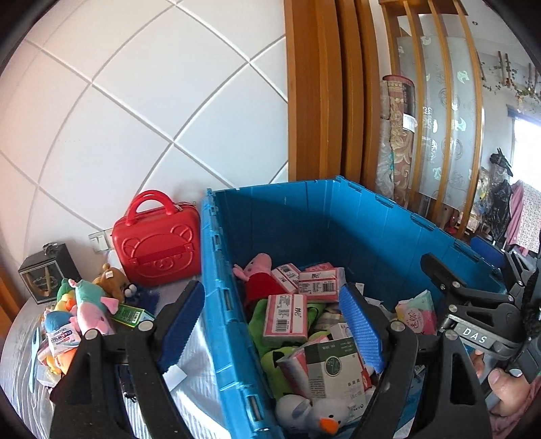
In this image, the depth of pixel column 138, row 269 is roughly 53.3 cm.
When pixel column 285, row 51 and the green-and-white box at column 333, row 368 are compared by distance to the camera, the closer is the green-and-white box at column 333, row 368.
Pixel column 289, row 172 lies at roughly 80.7 cm from the camera.
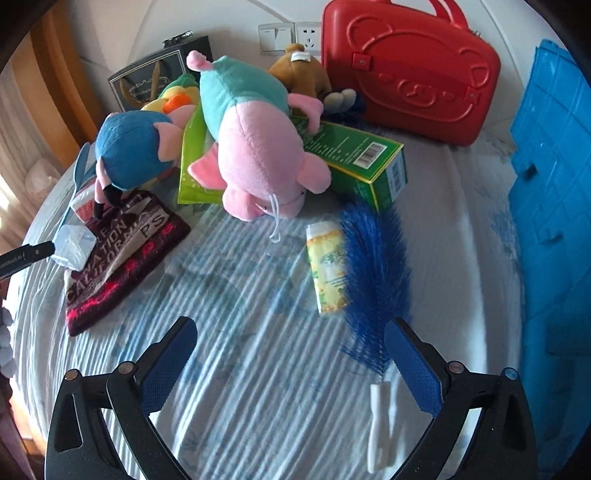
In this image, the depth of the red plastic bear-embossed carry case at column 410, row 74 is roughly 21.6 cm.
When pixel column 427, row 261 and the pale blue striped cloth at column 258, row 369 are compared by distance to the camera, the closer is the pale blue striped cloth at column 258, row 369.
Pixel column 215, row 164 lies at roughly 19.6 cm from the camera.
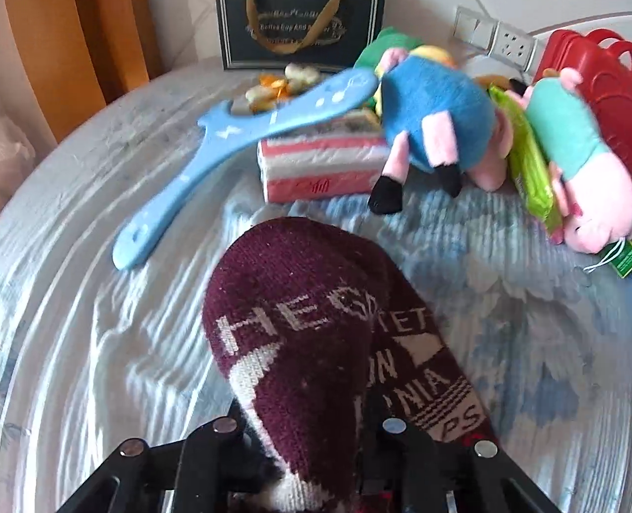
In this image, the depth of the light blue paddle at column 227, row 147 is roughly 24.7 cm.
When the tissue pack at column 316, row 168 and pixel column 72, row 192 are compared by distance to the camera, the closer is the tissue pack at column 316, row 168.
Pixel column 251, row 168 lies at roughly 29.1 cm from the camera.
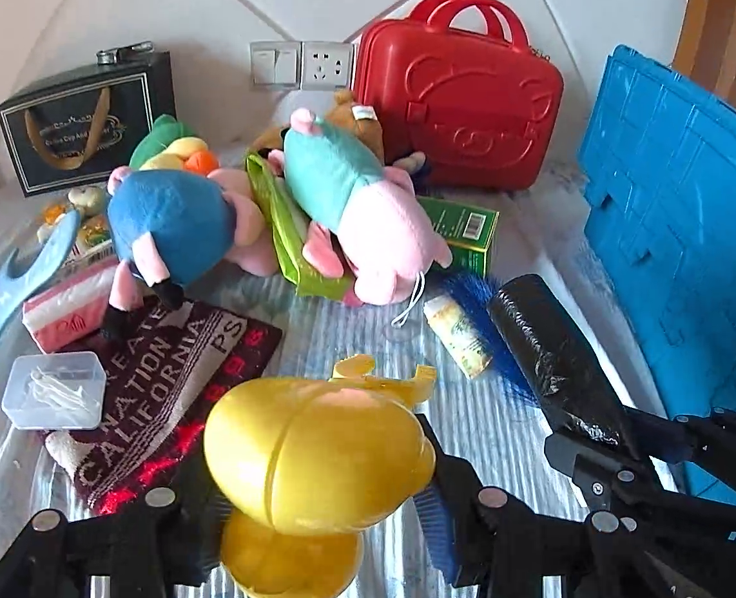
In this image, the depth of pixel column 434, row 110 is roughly 46.4 cm.
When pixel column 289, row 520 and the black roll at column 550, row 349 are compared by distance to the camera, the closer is pixel column 289, row 520.
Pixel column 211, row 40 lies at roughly 48.6 cm from the camera.
